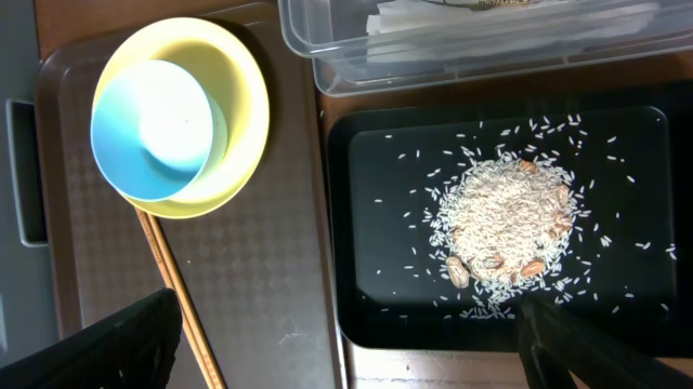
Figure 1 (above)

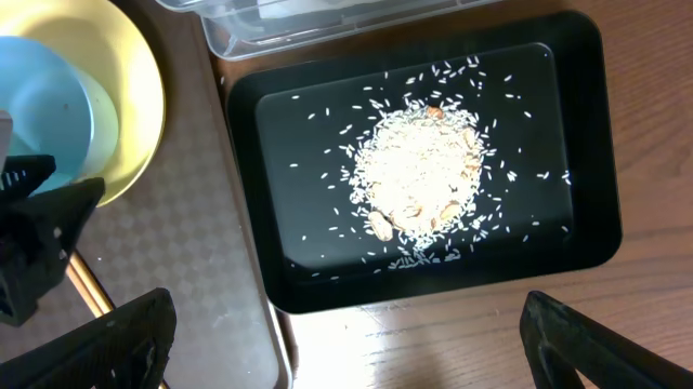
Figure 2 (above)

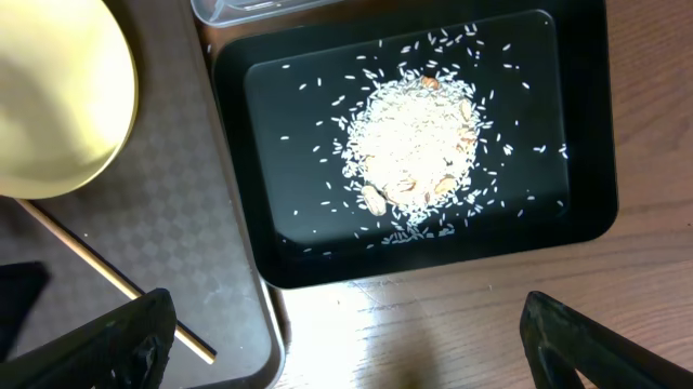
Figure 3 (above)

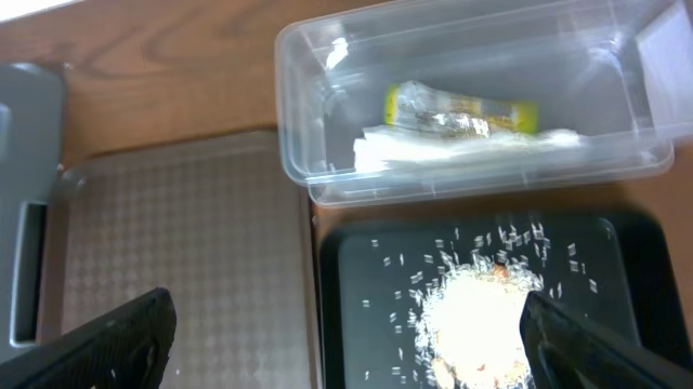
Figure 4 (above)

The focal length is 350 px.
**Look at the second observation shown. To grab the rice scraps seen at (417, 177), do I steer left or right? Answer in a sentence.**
The rice scraps seen at (417, 177) lie to the gripper's right.

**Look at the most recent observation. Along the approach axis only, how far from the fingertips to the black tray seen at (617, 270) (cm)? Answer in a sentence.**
Along where the gripper points, the separation between its tips and the black tray seen at (617, 270) is 17.4 centimeters.

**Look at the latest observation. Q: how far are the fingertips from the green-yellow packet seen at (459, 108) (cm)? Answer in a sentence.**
Distance from the claw tips to the green-yellow packet seen at (459, 108) is estimated at 26.9 centimeters.

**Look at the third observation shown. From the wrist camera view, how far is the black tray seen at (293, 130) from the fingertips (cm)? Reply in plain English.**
Straight-line range from the fingertips to the black tray seen at (293, 130): 21.5 centimeters.

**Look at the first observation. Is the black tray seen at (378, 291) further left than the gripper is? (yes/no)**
No.

